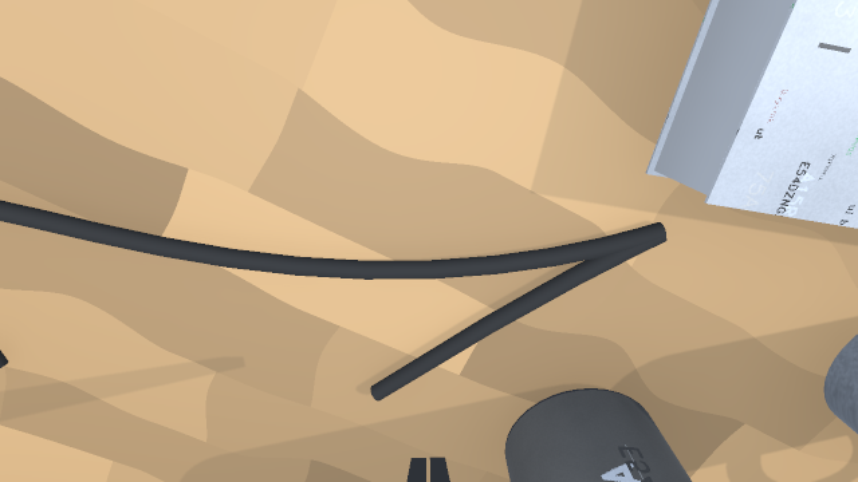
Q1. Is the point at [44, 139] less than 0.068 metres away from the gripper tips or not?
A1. no

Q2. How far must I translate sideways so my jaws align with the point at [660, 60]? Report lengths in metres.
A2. 0.072 metres right

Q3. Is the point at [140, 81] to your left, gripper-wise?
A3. yes

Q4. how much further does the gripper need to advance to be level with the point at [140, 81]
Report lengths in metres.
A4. 0.062 metres

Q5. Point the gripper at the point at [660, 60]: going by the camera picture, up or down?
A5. up

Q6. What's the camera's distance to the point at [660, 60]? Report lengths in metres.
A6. 0.127 metres

